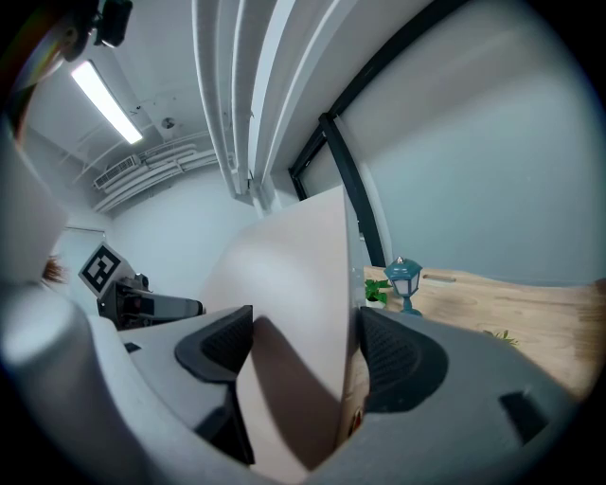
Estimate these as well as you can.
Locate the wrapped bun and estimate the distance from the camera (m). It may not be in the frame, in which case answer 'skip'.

skip

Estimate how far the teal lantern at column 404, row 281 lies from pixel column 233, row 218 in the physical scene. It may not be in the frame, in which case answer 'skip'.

2.66m

